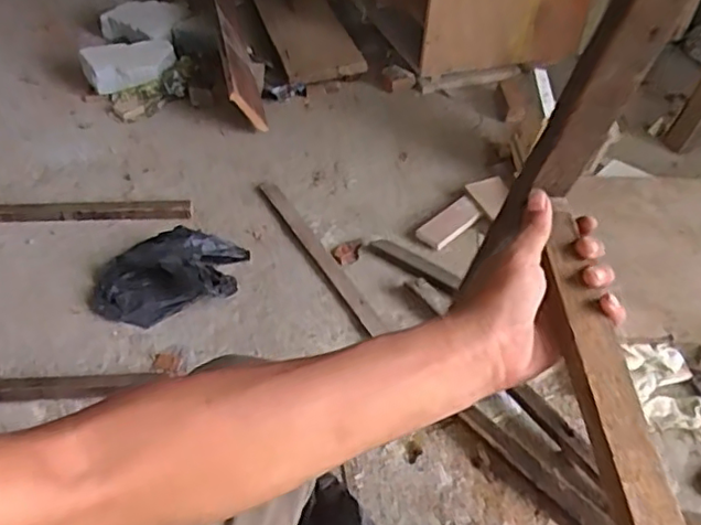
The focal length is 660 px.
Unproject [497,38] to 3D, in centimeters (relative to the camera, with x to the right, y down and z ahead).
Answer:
(34.0, -51.9, 151.3)

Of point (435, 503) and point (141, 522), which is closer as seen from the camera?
point (141, 522)

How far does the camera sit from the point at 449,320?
1.400 ft

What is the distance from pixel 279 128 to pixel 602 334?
1021mm

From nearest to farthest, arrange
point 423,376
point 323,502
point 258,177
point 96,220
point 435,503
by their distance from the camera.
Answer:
point 423,376
point 323,502
point 435,503
point 96,220
point 258,177

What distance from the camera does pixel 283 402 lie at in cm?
38.0

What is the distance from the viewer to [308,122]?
137.3 cm

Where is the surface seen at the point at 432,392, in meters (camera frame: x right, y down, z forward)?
(0.050, 0.078, 0.411)

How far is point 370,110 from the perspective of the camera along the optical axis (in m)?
1.426

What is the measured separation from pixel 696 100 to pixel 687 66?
420mm

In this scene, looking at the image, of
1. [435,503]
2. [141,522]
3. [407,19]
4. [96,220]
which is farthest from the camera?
[407,19]

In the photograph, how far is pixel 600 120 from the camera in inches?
16.48

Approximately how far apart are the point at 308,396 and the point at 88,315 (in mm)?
726

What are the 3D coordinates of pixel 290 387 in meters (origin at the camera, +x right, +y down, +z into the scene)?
(-0.035, 0.072, 0.386)

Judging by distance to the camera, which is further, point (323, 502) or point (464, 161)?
point (464, 161)

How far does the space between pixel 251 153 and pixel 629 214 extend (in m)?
0.707

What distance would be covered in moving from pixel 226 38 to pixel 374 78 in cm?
34.9

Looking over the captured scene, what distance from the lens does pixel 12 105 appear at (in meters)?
1.377

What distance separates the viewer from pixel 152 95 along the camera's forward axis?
1431mm

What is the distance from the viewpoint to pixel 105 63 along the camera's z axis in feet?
4.663

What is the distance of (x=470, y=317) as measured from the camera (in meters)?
0.426

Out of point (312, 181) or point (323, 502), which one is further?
point (312, 181)

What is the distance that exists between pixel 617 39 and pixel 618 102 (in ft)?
0.161
